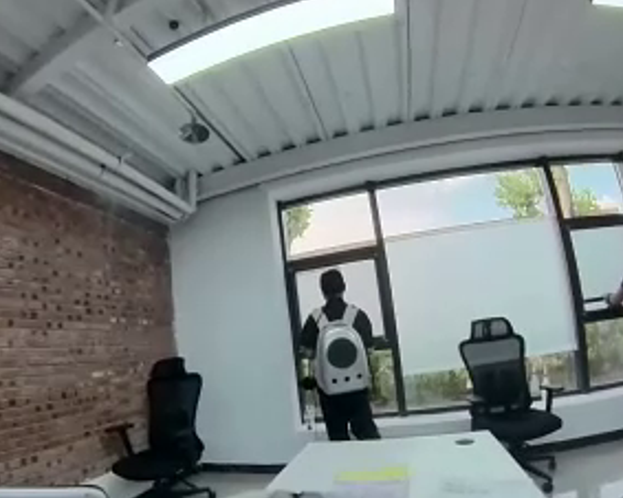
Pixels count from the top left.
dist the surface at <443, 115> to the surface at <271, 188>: 1.62 metres.
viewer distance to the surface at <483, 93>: 2.48 metres.
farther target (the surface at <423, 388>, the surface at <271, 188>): The surface at <271, 188>.
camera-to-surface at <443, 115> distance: 2.75 metres.
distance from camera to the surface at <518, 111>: 2.60 metres.
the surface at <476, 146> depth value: 2.72 metres.
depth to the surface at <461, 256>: 2.82 metres.
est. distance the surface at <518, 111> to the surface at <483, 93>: 0.41 metres.
